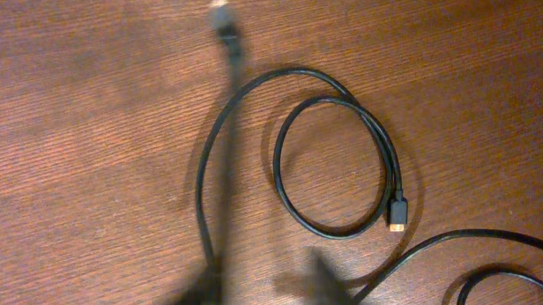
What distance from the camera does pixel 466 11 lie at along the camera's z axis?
267mm

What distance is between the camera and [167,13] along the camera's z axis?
0.23m

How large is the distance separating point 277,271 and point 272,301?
2.2cm

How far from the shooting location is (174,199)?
21.9 cm

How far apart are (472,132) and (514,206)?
7.6cm

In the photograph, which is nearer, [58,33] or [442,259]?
[58,33]

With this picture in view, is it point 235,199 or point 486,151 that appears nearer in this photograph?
point 235,199

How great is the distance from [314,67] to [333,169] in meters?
0.09

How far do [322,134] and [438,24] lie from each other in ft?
0.50

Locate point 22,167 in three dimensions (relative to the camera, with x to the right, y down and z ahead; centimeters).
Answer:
(-18.3, 1.1, 20.8)

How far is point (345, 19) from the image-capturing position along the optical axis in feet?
0.82

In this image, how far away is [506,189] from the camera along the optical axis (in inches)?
10.09

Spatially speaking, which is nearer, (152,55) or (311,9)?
(152,55)

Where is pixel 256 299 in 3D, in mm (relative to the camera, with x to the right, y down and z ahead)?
(-11, 114, 221)

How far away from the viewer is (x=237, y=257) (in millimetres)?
221

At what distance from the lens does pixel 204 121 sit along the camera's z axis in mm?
227

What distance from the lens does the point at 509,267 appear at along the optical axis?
0.25m

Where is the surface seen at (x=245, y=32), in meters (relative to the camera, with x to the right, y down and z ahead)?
(-0.022, -0.100, 0.237)

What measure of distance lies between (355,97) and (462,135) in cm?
10.4

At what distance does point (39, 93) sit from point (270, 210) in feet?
0.65

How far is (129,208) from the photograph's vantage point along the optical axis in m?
0.21
